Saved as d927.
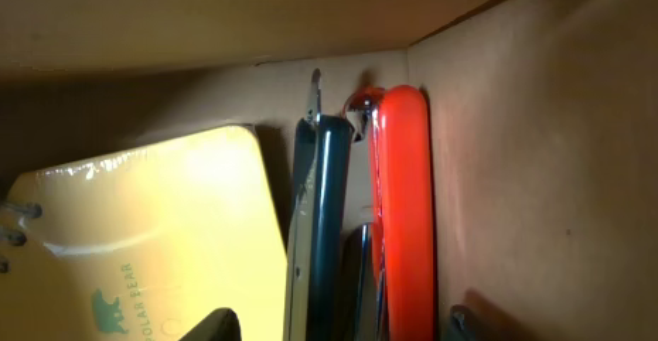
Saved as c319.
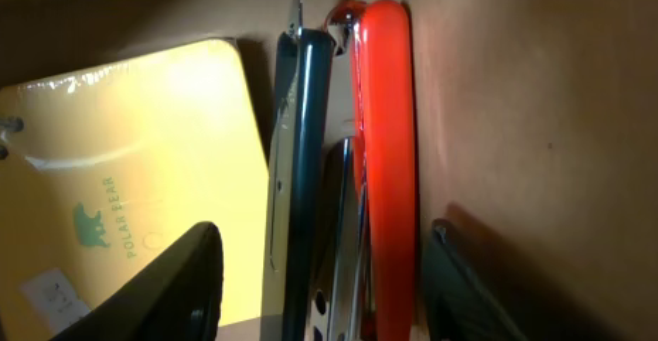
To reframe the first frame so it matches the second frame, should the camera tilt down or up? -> down
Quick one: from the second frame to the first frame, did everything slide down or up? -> down
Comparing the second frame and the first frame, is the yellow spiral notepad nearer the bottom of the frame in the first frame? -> yes
